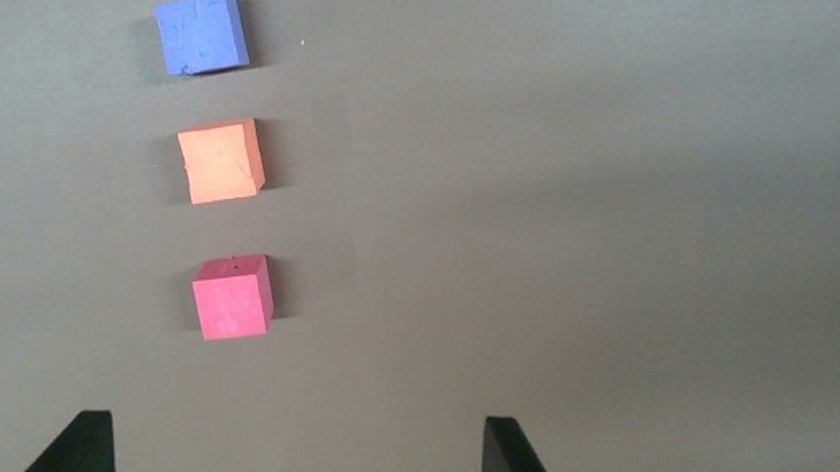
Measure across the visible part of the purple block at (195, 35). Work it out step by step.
Physical size ≈ 6.8 cm
Endpoints: (162, 42), (241, 26)
Apparent size = √((241 − 162)² + (42 − 26)²) = 81 px
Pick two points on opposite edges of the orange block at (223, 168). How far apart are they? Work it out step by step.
Physical size ≈ 6.4 cm
Endpoints: (216, 125), (228, 198)
Apparent size = √((228 − 216)² + (198 − 125)²) = 74 px
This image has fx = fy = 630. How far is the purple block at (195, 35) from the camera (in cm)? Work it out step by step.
Distance = focal length × physical size ÷ apparent size = 630 × 6.8 ÷ 81 = 52.9 cm
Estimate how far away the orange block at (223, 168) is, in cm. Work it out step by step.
Distance = focal length × physical size ÷ apparent size = 630 × 6.4 ÷ 74 = 54.5 cm
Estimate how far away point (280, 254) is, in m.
0.623
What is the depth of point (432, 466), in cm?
67.7
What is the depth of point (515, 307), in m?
0.632
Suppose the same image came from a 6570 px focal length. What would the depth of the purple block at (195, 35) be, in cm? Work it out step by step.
Distance = focal length × physical size ÷ apparent size = 6570 × 6.8 ÷ 81 = 551.6 cm
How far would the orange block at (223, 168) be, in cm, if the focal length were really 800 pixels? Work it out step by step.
Distance = focal length × physical size ÷ apparent size = 800 × 6.4 ÷ 74 = 69.2 cm
